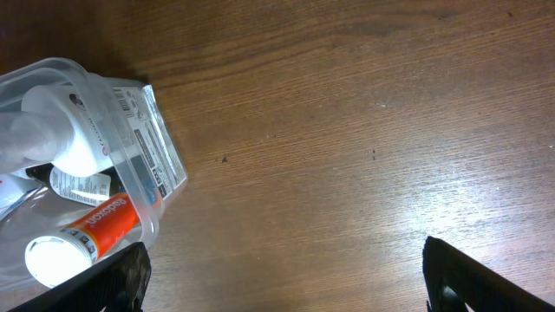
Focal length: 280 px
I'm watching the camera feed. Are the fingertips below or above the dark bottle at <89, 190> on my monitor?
In the picture, the fingertips are below the dark bottle at <89, 190>.
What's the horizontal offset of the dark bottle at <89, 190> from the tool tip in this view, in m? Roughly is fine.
It's 0.17 m to the left.
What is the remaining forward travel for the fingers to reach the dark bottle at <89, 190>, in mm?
Close to 144 mm.
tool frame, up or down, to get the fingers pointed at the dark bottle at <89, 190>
It's down.
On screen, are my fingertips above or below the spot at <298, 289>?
In the photo, the fingertips are above the spot at <298, 289>.
